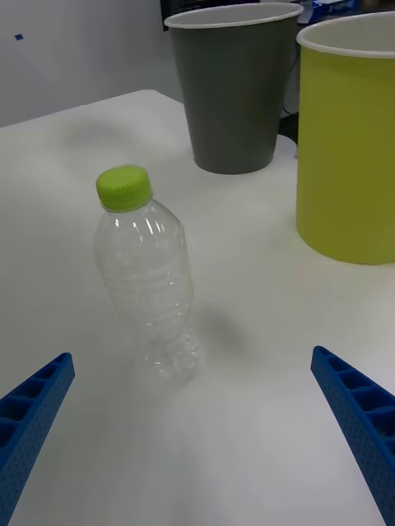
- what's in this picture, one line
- A clear capped bottle on a white table between two blue gripper fingers, with a gray bin and a yellow-green bin behind it.
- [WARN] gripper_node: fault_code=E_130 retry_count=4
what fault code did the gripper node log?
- The gripper node logged fault code E_130.
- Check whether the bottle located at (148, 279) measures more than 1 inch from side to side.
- yes
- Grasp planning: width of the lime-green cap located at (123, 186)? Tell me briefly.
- Roughly 1.2 inches.
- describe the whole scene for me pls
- A clear plastic bottle with a lime-green cap stands on a white table. Behind it are a dark gray bin and a yellow-green bin, both with pale rims. Two blue gripper fingers show at the lower left and right edges.
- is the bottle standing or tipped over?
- Standing upright
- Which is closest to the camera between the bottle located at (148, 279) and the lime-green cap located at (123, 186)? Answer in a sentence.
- The lime-green cap is the nearer one.
